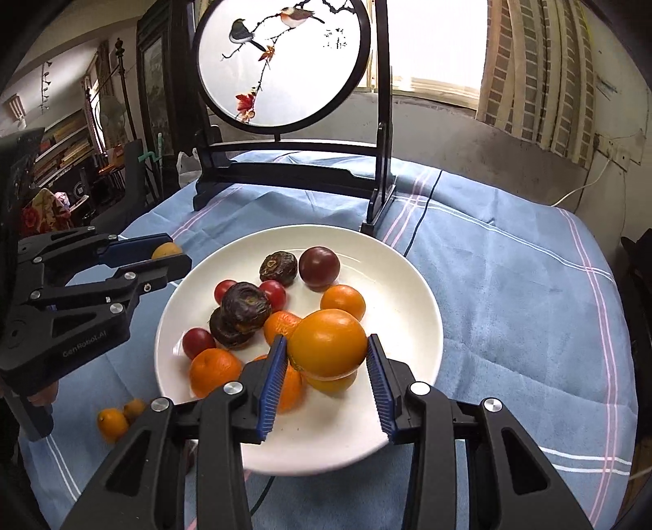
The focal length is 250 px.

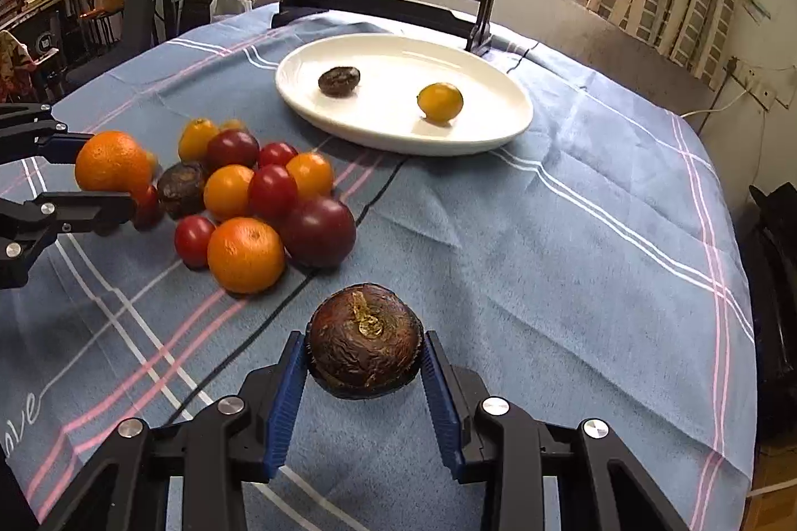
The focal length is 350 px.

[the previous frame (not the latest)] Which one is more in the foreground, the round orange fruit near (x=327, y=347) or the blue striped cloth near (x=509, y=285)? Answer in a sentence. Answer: Of the round orange fruit near (x=327, y=347) and the blue striped cloth near (x=509, y=285), the one in front from the camera's view is the round orange fruit.
